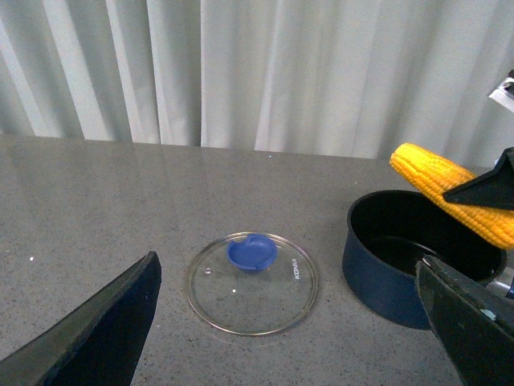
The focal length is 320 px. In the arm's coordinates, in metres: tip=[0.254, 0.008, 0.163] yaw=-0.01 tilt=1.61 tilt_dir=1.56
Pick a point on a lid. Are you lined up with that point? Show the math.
Lid: at (253, 281)
Spot straight below the gripper: below the image
Error right in the image: about -0.006 m
Error up in the image: about 0.235 m
Image right, in the arm's axes = (cos(yaw), sin(yaw)) = (cos(-0.01), sin(-0.01)) = (1.000, -0.010)
Image up, in the arm's axes = (-sin(yaw), cos(yaw)) = (0.010, 1.000)
Move = error right * image right + error up * image up = -0.006 * (1.000, -0.010) + 0.235 * (0.010, 1.000) = (-0.004, 0.235) m
Target = tip + move = (0.254, 0.008) + (-0.004, 0.235) = (0.250, 0.243) m
Length of the move = sqrt((-0.004)^2 + 0.235^2) = 0.235 m
Lined up (within 0.02 m)? 0.235 >= 0.02, so no
